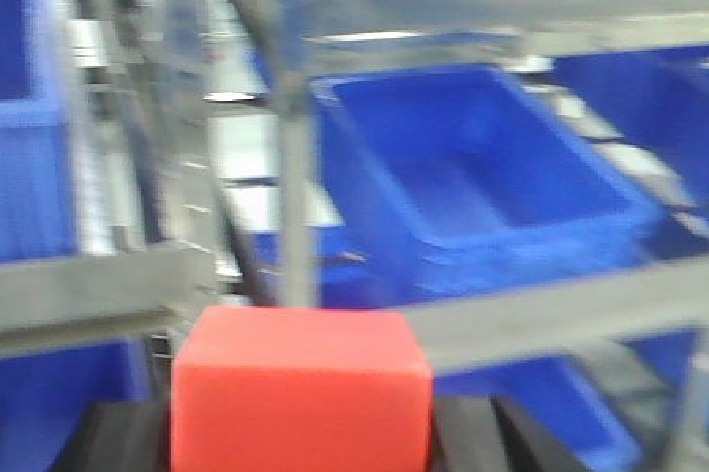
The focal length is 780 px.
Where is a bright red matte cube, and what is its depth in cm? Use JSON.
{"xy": [299, 442], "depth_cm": 9.9}
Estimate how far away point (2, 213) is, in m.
0.68
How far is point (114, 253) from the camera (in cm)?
70.7
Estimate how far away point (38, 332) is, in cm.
72.4
